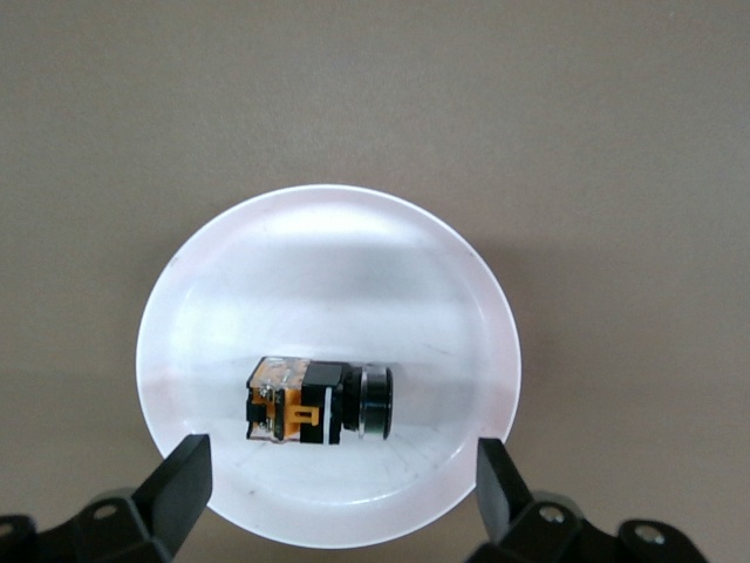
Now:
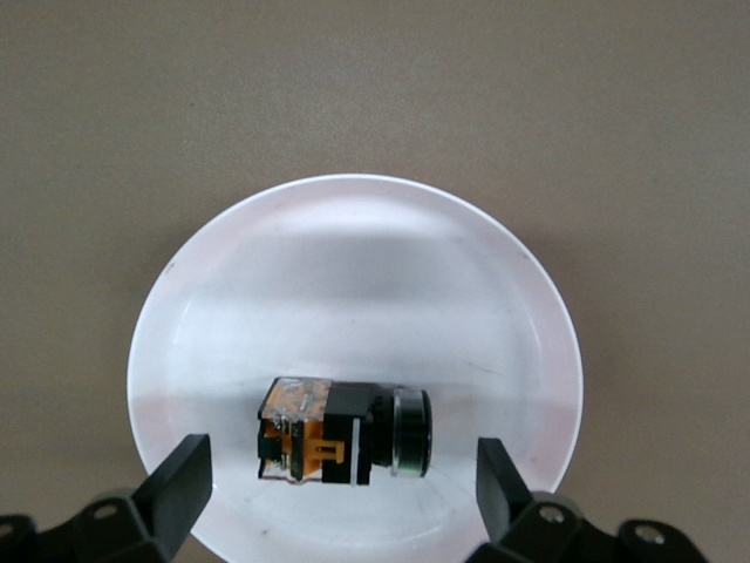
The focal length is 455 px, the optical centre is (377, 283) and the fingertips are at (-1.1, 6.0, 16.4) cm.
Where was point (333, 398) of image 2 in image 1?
[310, 372]
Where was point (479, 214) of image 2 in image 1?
[435, 220]
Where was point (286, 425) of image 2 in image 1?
[270, 393]
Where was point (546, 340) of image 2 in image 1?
[493, 330]
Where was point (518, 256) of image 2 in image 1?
[468, 257]
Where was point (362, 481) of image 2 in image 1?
[333, 441]
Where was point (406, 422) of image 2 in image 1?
[370, 393]
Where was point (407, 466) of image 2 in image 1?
[371, 429]
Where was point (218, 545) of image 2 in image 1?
[212, 502]
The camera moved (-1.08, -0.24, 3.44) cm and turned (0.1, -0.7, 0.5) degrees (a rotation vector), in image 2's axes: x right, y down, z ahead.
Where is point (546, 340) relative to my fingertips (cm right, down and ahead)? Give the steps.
Match in image 1: (493, 330)
Lens distortion: small
With the camera's turn undone = (493, 330) rotated by (-0.1, 0.7, -0.5) degrees = (499, 330)
Parallax in x = 499 − 546 = -47 px
Pixels from centre = 499 − 377 = 122 px
Depth = (focal length × move right − pixels from centre × move ahead) / parallax = (455 × (-1.08) − 122 × 3.44) / (-47) = (-491.4 − 419.68) / (-47) = -911.08 / (-47) = 19.4 cm
Right of the camera = (x − centre x) × depth / focal length = (546 − 377) × 19.4 / 455 = 7.2 cm
Down from the camera = (y − centre y) × depth / focal length = (340 − 283) × 19.4 / 455 = 2.4 cm
Offset = (right, down, depth) − fingertips = (7.2, 2.4, 19.4) − (-1.1, 6.0, 16.4) = (8.3, -3.6, 3.0) cm
Would closing now pinch that exact spot? no
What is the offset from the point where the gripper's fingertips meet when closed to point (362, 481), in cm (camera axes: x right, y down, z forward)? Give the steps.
Match in image 1: (333, 441)
Lens distortion: small
With the camera's turn undone = (333, 441) rotated by (-0.1, 0.7, -0.5) degrees = (340, 442)
Parallax in y = 442 − 481 = -39 px
Pixels from centre = 442 − 283 = 159 px
Depth = (focal length × move down − pixels from centre × move ahead) / parallax = (455 × (-0.24) − 159 × 3.44) / (-39) = (-109.2 − 546.96) / (-39) = -656.16 / (-39) = 16.8 cm
Right of the camera = (x − centre x) × depth / focal length = (362 − 377) × 16.8 / 455 = -0.6 cm
Down from the camera = (y − centre y) × depth / focal length = (481 − 283) × 16.8 / 455 = 7.3 cm
Offset = (right, down, depth) − fingertips = (-0.6, 7.3, 16.8) − (-1.1, 6.0, 16.4) = (0.5, 1.3, 0.4) cm
Would closing now pinch that exact spot? maybe
